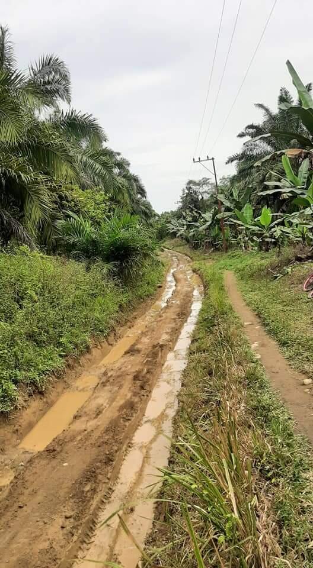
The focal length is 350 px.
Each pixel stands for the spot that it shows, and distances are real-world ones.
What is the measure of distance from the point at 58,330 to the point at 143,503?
140 inches

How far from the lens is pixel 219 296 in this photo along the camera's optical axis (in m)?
8.53

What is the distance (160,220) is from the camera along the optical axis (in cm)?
4447

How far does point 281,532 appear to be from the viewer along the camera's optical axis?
82.3 inches

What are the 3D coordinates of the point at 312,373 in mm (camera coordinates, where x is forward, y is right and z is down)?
(3949, 1753, 1005)

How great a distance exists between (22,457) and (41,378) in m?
1.27

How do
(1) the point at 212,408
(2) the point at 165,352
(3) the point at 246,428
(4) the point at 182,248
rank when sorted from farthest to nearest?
(4) the point at 182,248 > (2) the point at 165,352 > (1) the point at 212,408 > (3) the point at 246,428

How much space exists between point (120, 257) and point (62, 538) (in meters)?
8.13

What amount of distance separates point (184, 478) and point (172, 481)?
0.19 metres

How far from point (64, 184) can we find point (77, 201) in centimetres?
76

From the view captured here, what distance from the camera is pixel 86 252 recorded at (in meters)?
10.3

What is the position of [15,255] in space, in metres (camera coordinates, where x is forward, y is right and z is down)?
(7.79, -3.13, -0.63)

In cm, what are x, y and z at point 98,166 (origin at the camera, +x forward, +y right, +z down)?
(1287, -212, -432)

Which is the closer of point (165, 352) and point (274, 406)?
point (274, 406)

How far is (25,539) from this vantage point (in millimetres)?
2699

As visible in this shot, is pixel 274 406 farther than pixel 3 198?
No

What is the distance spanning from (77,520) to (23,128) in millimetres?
7359

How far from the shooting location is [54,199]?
11.4 meters

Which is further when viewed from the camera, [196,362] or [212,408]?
[196,362]

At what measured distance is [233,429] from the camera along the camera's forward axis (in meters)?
2.48

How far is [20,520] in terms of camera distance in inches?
114

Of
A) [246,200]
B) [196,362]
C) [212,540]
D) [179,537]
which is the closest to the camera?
[212,540]

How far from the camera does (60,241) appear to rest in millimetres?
10438
